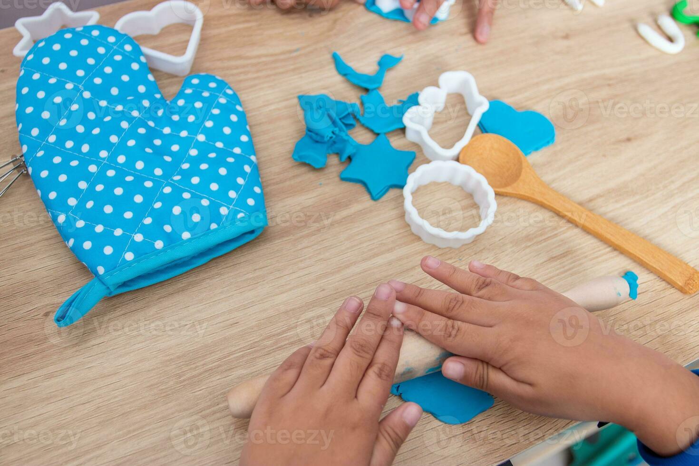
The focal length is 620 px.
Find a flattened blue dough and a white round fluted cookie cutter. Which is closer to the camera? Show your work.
Flattened blue dough: pixel (444, 397), depth ~ 33.1 cm
White round fluted cookie cutter: pixel (456, 179), depth ~ 40.5 cm
Depths: 33.1 < 40.5
Answer: flattened blue dough
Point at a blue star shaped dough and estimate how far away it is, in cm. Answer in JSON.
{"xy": [378, 167], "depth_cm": 40.6}
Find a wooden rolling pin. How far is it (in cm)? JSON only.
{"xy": [437, 355], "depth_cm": 32.1}
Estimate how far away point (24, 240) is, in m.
0.374
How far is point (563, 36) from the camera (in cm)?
48.9
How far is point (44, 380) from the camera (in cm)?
33.3
